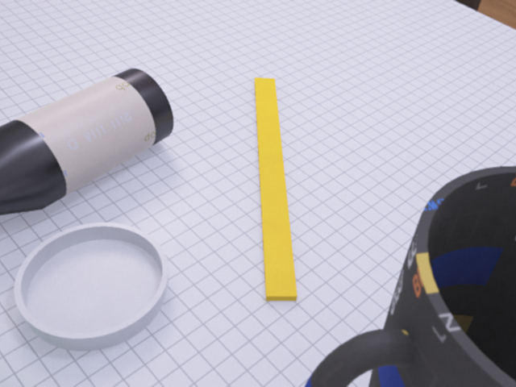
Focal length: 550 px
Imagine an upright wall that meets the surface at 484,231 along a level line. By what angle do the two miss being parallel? About 2 deg
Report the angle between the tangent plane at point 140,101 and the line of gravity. About 50 deg
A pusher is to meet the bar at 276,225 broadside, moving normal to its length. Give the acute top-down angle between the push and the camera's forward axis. About 88 deg
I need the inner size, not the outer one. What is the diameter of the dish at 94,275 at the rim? About 6 centimeters
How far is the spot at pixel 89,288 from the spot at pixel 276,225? About 10 centimeters
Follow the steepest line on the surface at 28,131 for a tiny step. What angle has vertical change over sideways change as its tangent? About 9 deg
